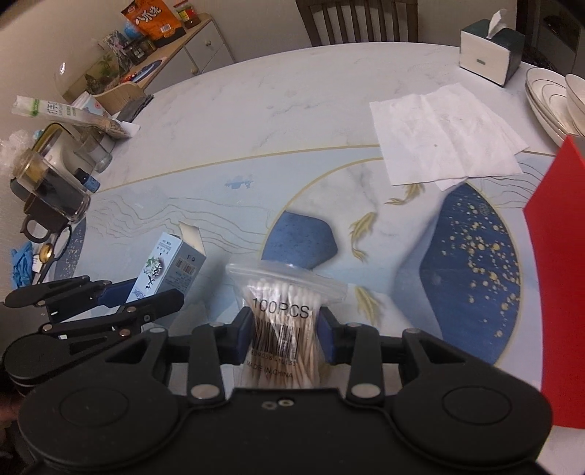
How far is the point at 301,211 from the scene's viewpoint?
0.881 ft

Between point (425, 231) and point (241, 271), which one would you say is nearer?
point (241, 271)

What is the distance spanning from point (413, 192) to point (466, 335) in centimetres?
14.2

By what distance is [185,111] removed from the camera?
0.441 metres

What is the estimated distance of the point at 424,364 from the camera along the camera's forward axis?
0.208ft

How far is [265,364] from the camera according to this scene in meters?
0.133

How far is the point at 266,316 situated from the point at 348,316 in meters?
0.094

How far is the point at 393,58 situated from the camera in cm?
34.5

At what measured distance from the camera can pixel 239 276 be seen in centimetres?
15.9

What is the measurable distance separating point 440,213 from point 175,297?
0.785 ft

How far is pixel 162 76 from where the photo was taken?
24.26 inches

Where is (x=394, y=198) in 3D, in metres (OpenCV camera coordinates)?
(0.103, -0.049, 0.244)

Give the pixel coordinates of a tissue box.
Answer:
(490,51)

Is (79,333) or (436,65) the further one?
(436,65)

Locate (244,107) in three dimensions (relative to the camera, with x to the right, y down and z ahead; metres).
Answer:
(-0.065, -0.223, 0.382)

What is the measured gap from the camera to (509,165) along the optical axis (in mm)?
216

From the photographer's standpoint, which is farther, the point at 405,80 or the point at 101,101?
the point at 101,101

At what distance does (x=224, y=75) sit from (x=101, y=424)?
584mm
